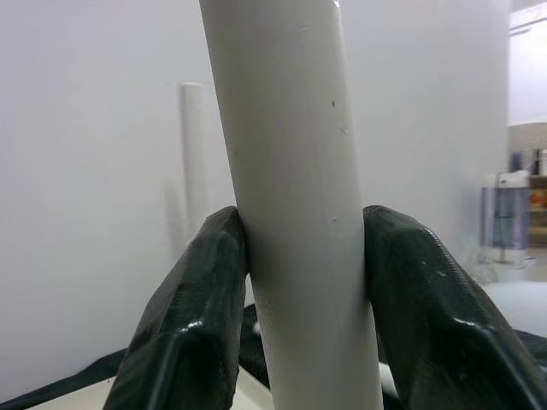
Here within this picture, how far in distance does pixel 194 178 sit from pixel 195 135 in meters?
0.059

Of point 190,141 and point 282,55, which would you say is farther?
point 190,141

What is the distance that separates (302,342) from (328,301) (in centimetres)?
1.3

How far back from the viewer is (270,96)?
75mm

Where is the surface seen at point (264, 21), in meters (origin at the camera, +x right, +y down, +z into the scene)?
(-0.002, -0.038, 0.072)

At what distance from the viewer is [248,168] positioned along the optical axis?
8.2 centimetres

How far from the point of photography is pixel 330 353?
0.085 metres

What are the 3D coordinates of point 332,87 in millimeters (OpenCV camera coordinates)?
(12, -26, 77)

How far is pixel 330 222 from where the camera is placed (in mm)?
79

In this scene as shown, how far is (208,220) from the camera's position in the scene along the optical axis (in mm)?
88

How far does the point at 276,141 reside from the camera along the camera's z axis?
0.077 meters

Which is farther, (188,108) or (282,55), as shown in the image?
(188,108)

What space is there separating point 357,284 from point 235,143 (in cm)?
4.5

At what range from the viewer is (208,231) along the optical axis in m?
0.078

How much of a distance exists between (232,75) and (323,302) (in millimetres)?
57

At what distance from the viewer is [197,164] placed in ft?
1.593

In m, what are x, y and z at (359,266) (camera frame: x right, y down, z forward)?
(0.020, 0.015, 0.084)

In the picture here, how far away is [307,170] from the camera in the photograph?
7.7 cm

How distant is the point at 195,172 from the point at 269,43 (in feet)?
1.412

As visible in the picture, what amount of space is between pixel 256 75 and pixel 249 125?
0.011 m

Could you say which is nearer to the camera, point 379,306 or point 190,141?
point 379,306
